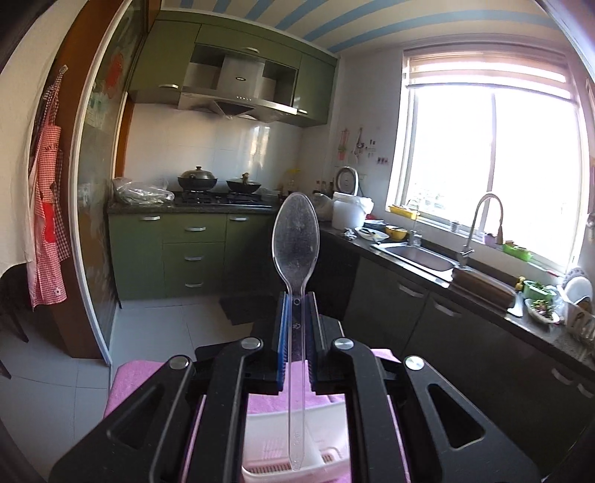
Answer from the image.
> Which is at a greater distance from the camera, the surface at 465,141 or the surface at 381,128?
surface at 381,128
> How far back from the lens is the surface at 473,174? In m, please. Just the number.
1.09
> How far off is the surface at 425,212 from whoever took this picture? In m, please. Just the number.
1.43
